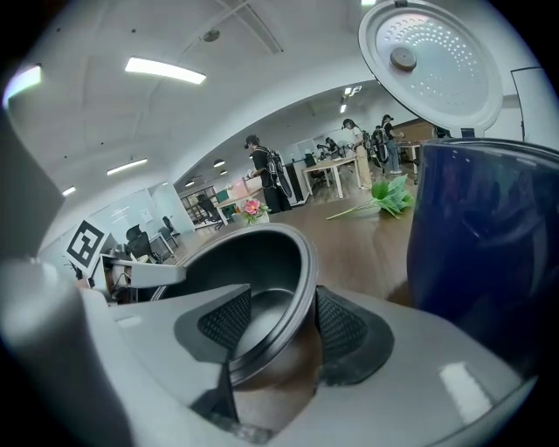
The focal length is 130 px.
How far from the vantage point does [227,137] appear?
2781 millimetres

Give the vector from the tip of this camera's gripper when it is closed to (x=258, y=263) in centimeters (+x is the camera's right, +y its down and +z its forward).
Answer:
(-3.0, 1.1, 9.1)

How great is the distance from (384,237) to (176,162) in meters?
5.557

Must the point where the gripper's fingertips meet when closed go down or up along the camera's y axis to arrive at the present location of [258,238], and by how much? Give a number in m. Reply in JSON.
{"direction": "up", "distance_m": 0.030}

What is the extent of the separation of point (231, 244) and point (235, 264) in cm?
3.3

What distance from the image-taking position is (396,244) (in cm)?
24.3

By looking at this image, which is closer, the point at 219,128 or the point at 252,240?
the point at 252,240

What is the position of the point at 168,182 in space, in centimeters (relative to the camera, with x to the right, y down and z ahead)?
(-444.1, -156.2, 407.5)

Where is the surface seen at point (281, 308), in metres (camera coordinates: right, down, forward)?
(-0.001, 0.158, 0.215)

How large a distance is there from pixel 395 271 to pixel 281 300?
220 millimetres

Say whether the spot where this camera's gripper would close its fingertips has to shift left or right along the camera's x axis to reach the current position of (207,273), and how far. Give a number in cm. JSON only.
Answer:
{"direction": "left", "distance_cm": 10.4}

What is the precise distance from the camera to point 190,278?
0.156 metres

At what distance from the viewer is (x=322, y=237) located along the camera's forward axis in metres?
0.377

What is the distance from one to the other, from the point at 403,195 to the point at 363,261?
10.09 inches

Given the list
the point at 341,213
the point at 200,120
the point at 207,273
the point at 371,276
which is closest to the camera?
the point at 207,273

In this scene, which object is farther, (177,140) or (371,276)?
(177,140)

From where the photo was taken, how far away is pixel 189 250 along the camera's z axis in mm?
2995

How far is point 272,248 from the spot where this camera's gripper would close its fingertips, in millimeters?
72

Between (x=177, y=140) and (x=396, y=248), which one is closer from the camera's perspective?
(x=396, y=248)

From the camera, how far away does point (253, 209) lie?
0.513 m

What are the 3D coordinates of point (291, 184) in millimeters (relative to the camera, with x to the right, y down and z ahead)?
(202, -843, 2895)

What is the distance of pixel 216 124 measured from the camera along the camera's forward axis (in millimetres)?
2654

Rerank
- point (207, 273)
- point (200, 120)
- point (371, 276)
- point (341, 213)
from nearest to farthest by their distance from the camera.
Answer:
point (207, 273) < point (371, 276) < point (341, 213) < point (200, 120)

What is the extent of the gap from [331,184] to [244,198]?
2704mm

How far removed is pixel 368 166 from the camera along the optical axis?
231.8 cm

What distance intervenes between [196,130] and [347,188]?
430.5 cm

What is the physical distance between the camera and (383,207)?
0.350m
